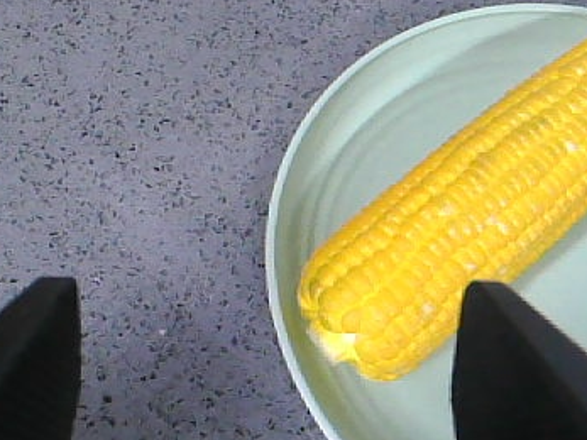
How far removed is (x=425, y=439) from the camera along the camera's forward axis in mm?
277

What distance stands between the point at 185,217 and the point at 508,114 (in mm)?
121

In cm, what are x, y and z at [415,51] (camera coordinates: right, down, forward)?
(4.6, -6.4, 31.3)

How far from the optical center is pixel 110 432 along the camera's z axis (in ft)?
0.934

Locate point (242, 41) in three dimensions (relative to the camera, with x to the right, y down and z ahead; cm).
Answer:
(-2.1, -7.4, 34.0)

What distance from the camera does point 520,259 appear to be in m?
0.263

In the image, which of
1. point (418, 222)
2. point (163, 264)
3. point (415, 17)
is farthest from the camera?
point (415, 17)

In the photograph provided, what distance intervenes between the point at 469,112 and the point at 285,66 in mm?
75

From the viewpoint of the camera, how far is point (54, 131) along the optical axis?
326 mm

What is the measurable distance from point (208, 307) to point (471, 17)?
5.66 inches

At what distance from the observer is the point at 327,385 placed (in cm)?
26.6

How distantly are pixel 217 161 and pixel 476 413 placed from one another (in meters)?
0.217

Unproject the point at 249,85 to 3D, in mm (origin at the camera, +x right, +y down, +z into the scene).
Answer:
(-18, -54, 332)

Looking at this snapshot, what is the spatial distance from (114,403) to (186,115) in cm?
11.1

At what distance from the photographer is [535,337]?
0.336ft

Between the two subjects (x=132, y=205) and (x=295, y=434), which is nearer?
(x=295, y=434)

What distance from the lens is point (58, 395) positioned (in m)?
0.110

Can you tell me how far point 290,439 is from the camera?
28.4 cm

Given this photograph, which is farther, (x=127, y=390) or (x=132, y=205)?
(x=132, y=205)

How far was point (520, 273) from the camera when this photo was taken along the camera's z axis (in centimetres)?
26.9

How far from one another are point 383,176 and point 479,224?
0.060 m

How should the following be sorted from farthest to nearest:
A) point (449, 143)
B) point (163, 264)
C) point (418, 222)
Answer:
point (163, 264) → point (449, 143) → point (418, 222)

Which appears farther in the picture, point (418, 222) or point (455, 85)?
point (455, 85)
